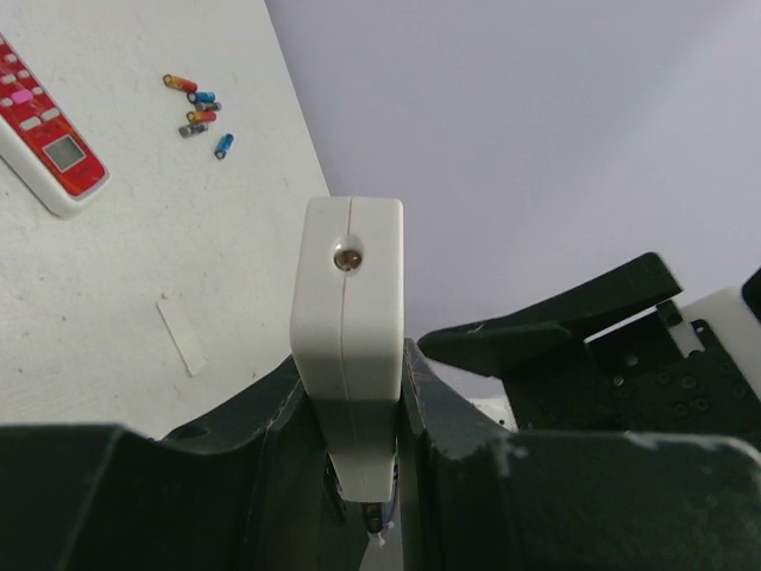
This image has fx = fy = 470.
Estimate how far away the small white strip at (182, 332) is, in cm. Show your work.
Actual size ≈ 6.0 cm
Opposite edges: (166, 298), (199, 369)
Size in pixels = √((199 - 166)² + (369 - 298)²) = 78 px
Depth = focal length × actual size / size in pixels = 470 × 6.0 / 78 = 36.2 cm
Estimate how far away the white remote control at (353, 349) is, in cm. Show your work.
Actual size ≈ 1.9 cm
Opposite edges: (291, 349), (402, 349)
Size in pixels = 402 - 291 = 111 px
Depth = focal length × actual size / size in pixels = 470 × 1.9 / 111 = 8.0 cm
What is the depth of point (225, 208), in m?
0.473
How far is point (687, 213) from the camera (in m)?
0.738
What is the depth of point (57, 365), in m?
0.253
